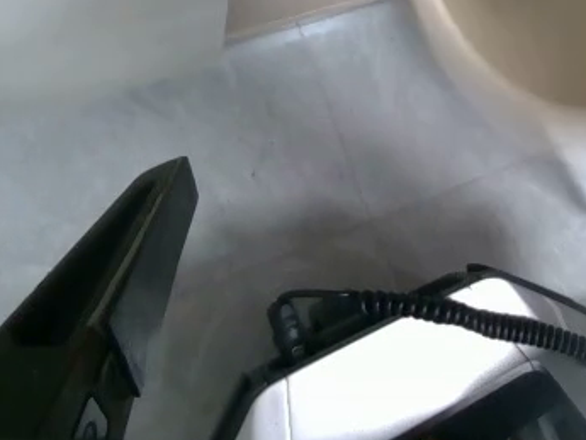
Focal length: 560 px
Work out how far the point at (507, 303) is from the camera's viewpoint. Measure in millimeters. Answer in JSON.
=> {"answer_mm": 453}
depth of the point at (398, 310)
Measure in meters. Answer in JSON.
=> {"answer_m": 0.439}
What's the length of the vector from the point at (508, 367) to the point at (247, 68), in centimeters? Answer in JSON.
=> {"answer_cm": 43.1}
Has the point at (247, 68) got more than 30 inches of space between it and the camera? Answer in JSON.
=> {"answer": false}
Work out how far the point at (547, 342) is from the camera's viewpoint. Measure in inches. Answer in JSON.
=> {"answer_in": 17.8}
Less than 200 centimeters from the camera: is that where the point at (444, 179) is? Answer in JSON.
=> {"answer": true}
